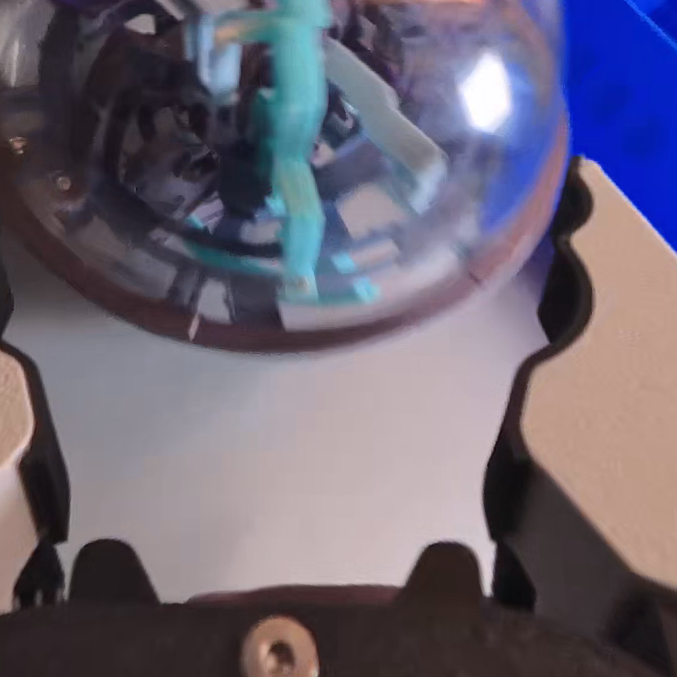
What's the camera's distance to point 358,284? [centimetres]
Depth: 12 cm.
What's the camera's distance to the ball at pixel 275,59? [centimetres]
Depth: 10 cm.
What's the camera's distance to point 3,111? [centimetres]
Depth: 12 cm.
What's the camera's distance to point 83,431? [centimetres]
Depth: 20 cm.
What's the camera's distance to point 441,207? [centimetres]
Depth: 12 cm.
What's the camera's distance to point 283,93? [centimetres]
Depth: 10 cm.
